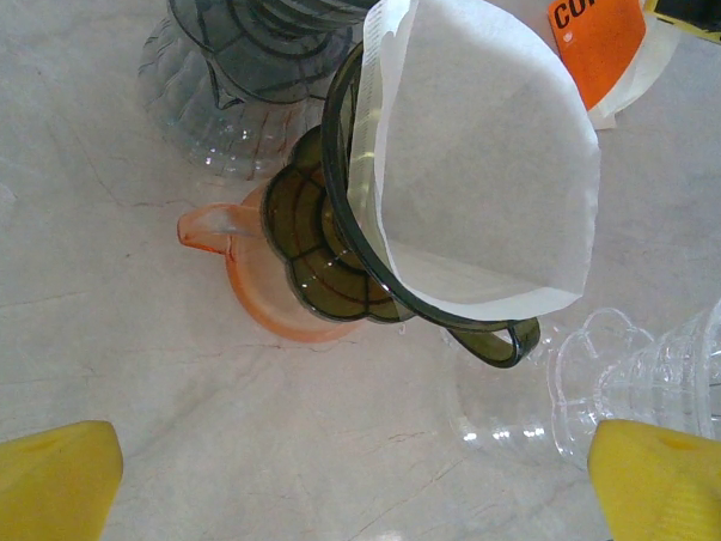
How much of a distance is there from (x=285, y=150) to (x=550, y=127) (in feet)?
0.496

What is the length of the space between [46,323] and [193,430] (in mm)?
92

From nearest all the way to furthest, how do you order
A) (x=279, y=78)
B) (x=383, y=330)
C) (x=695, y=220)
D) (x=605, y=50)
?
(x=279, y=78) → (x=383, y=330) → (x=605, y=50) → (x=695, y=220)

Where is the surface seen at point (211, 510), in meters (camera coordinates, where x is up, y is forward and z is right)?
(-0.129, 0.249, -0.080)

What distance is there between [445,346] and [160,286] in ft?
0.638

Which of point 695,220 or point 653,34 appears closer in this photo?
point 653,34

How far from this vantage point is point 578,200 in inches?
6.42

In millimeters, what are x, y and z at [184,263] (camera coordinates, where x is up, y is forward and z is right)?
(4, 266, -100)

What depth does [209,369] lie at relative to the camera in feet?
0.859

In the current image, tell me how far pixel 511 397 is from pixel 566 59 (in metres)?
0.327

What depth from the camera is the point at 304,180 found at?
208mm

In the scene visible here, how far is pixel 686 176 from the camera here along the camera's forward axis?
52.7 centimetres

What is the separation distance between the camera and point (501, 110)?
0.174 m

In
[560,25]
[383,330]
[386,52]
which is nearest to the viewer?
[386,52]

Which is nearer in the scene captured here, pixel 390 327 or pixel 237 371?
pixel 237 371

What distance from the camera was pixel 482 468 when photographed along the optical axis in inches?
13.13

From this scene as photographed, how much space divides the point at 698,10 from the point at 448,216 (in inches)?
10.88

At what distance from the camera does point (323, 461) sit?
282mm

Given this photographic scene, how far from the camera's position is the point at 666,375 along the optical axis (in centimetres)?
21.3

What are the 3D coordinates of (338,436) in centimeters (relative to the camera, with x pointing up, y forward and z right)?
(-10.2, 28.9, -1.3)

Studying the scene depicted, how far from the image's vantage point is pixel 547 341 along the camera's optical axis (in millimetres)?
382

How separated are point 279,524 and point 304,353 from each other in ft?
0.318

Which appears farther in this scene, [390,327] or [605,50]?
[605,50]
